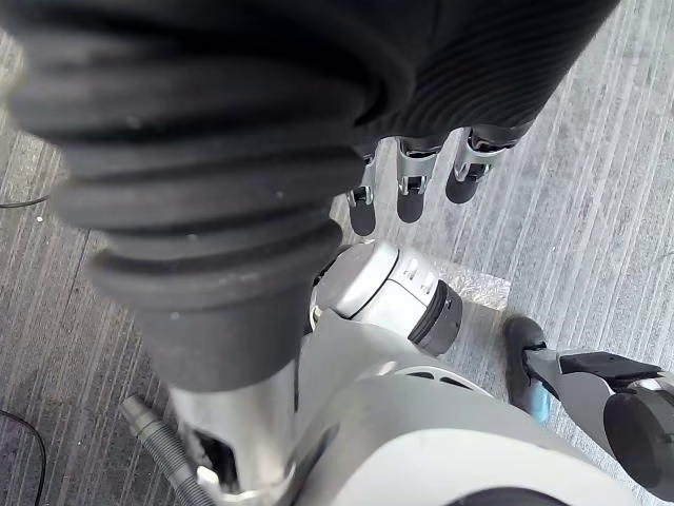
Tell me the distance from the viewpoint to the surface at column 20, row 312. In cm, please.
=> 55.0
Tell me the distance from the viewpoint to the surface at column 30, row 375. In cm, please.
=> 54.7
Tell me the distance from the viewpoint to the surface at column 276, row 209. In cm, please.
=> 4.9
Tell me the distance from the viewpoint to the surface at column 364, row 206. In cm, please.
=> 17.5
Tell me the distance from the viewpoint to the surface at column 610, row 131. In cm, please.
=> 56.4
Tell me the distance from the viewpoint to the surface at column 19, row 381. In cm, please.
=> 54.6
